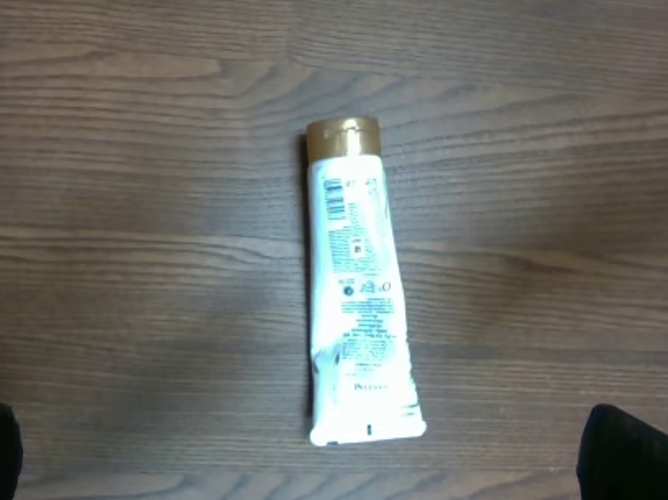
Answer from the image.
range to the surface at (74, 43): 34.1 cm
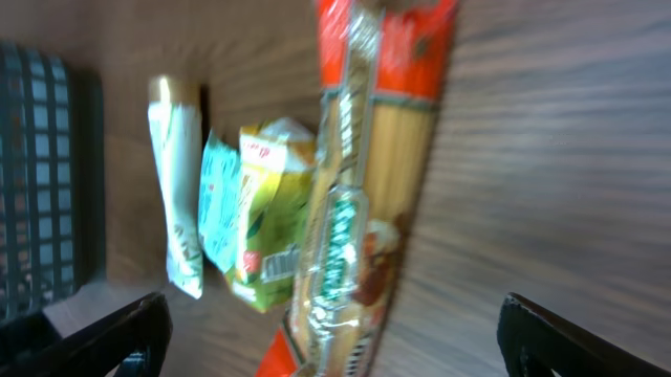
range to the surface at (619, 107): 16.0 cm
